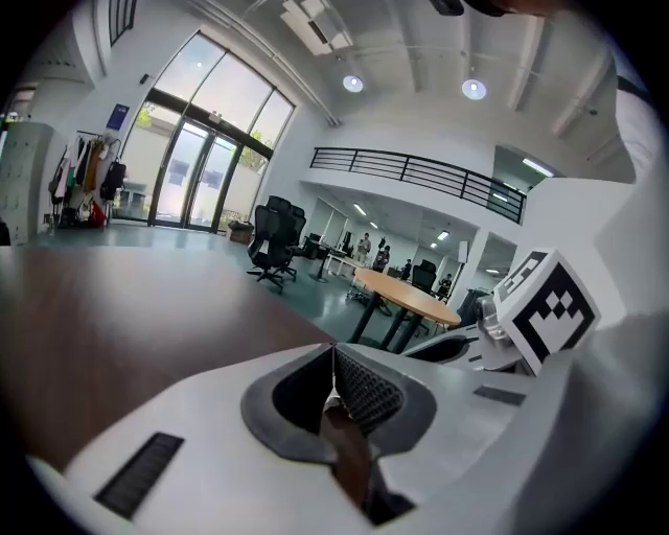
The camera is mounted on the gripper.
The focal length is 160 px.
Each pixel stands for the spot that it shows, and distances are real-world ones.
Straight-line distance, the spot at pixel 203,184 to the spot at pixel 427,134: 19.1 ft.
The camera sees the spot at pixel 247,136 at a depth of 10.0 ft.
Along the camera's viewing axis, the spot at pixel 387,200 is 14.0 ft out.
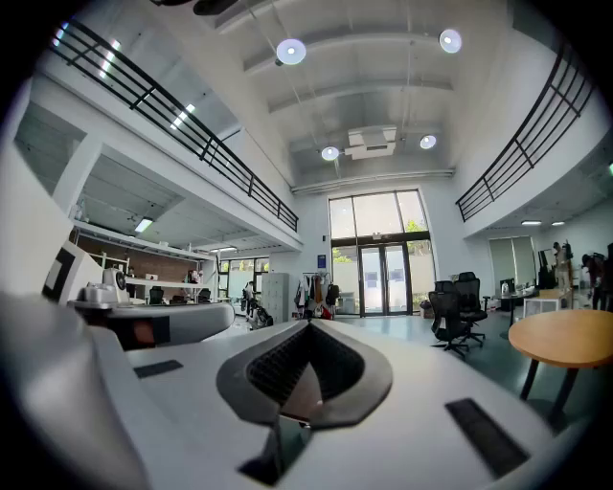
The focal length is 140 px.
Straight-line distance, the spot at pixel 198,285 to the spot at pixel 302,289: 10.0 ft.
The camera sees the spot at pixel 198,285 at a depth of 5.9 ft.
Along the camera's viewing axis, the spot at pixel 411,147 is 13.3 ft out.
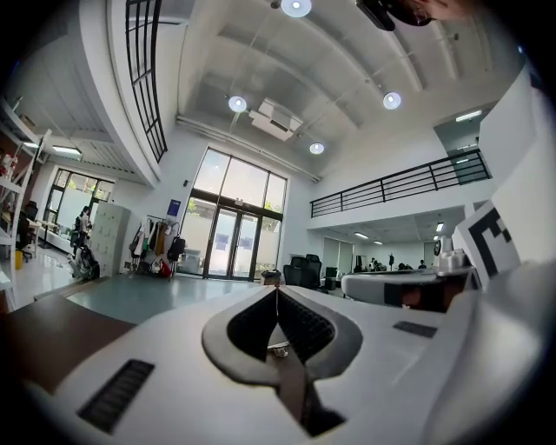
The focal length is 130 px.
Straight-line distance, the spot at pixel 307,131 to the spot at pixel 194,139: 13.8 ft.
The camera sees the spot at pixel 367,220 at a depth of 11.7 ft.
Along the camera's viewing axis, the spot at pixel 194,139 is 11.6 ft out.
